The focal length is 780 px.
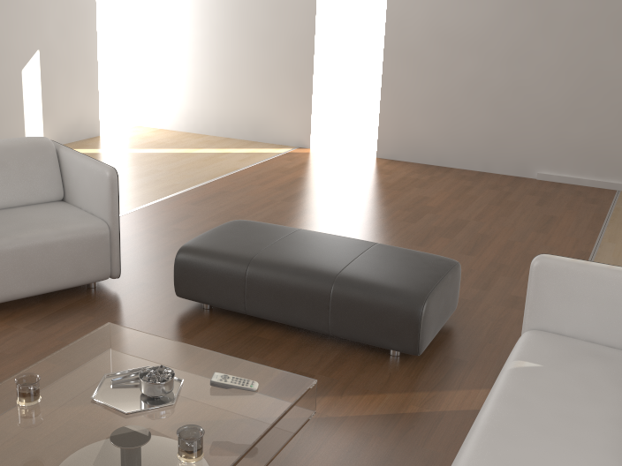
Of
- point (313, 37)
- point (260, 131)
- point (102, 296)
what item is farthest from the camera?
point (260, 131)

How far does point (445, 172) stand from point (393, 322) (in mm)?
3890

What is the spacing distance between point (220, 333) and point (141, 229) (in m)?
1.66

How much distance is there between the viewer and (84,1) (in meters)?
7.50

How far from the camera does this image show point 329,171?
6946 mm

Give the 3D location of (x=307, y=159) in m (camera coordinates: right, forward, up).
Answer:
(-0.03, 7.39, 0.70)

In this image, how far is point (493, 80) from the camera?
693 centimetres

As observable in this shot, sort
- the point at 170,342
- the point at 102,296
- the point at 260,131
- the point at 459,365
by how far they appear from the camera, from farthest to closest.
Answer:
the point at 260,131, the point at 102,296, the point at 459,365, the point at 170,342

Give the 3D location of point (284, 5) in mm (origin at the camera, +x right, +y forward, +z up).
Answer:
(-254, 7568, 2221)

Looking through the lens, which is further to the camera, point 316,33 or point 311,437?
point 316,33

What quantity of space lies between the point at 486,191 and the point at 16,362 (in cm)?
428

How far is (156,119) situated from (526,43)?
157 inches

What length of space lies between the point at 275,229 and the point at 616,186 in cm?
380

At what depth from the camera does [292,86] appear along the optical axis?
776 centimetres

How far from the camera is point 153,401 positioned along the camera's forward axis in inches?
98.6

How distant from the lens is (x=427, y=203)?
239 inches

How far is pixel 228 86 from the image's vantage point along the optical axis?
26.5 feet

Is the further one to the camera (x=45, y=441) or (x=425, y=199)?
(x=425, y=199)

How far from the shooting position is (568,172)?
6.88 m

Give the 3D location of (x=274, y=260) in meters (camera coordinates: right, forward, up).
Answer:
(-0.17, 3.70, -0.13)

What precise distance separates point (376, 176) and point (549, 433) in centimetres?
467

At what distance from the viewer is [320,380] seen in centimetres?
332

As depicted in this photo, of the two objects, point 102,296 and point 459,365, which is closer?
point 459,365
